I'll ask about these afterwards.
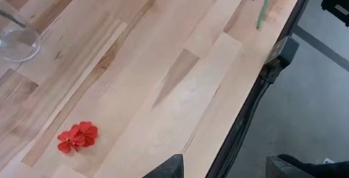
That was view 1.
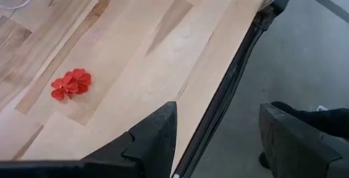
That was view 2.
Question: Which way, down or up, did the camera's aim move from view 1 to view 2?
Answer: down

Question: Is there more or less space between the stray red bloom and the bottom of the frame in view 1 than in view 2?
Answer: less

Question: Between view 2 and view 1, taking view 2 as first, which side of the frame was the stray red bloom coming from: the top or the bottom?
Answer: the top

